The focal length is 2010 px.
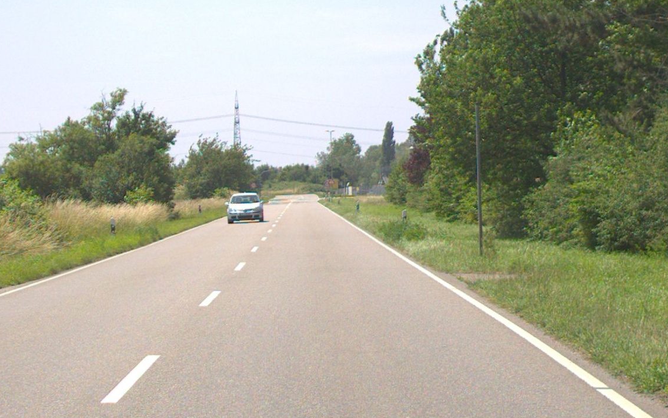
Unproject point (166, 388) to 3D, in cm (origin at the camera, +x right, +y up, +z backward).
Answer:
(-127, -134, -1517)

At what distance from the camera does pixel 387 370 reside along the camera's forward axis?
655 inches

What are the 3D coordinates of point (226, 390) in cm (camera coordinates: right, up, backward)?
(-81, -135, -1510)

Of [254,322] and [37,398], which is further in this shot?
[254,322]

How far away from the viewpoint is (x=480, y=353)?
18.3 metres

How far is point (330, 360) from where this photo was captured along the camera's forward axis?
17.7 metres

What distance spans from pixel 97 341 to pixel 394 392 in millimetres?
6071

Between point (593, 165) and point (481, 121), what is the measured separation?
13.6m

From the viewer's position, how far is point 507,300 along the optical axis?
2652 cm

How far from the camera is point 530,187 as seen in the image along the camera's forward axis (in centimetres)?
6324

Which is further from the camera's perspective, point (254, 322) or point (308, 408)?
point (254, 322)

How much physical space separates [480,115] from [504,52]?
2.32m

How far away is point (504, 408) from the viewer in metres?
13.8

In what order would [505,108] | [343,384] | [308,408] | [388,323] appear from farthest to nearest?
[505,108] → [388,323] → [343,384] → [308,408]

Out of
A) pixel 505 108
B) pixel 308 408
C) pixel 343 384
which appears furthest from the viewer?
pixel 505 108

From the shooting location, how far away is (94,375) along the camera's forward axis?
1632 cm

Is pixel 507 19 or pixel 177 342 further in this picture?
pixel 507 19

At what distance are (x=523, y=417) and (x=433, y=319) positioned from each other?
31.3 ft

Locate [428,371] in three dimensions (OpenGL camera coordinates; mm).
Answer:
(786, -1331, -16646)

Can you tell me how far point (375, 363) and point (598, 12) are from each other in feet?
122

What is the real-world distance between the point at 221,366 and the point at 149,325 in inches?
206

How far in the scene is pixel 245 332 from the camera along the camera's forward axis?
825 inches

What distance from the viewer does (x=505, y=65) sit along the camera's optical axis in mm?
62398
